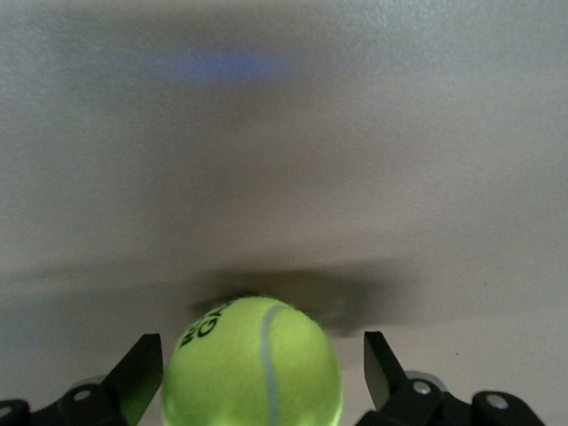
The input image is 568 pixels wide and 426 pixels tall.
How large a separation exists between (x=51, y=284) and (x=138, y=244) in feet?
0.156

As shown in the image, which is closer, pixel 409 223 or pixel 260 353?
pixel 260 353

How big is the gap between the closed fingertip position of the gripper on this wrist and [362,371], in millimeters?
56

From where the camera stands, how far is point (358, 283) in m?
0.150

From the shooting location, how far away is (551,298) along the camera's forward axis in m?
0.154

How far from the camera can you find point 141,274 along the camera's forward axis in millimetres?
146

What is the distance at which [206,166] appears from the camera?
124 millimetres

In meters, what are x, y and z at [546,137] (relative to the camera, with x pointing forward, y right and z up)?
(0.119, 0.091, 0.027)

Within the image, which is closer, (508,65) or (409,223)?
(508,65)

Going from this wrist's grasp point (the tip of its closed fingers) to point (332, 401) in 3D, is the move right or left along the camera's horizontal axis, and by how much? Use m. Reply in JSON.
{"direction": "right", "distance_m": 0.027}

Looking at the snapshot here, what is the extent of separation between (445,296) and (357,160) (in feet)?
0.259

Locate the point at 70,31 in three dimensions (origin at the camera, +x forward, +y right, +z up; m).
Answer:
(0.103, -0.066, 0.056)

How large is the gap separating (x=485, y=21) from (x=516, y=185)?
0.197ft

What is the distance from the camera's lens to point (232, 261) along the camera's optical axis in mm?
144

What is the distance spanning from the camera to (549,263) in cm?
14.5

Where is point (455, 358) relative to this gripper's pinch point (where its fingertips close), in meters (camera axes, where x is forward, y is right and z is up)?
(0.008, 0.097, -0.013)

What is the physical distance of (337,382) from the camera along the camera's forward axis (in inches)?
5.02

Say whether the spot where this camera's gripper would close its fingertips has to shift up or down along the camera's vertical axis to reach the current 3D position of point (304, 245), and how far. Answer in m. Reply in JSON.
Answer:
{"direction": "up", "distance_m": 0.047}

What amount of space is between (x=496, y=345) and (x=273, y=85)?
162 mm

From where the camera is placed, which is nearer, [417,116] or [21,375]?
[417,116]

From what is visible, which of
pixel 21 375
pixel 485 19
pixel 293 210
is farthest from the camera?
pixel 21 375

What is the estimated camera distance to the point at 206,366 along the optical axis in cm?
11.4

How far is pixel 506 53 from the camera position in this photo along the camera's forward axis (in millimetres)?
107

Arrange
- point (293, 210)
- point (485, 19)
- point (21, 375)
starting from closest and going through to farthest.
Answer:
point (485, 19), point (293, 210), point (21, 375)

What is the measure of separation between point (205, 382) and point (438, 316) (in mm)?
108

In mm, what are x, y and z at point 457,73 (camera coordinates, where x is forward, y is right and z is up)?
(109, 55, 45)

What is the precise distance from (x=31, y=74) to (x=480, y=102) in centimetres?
14.7
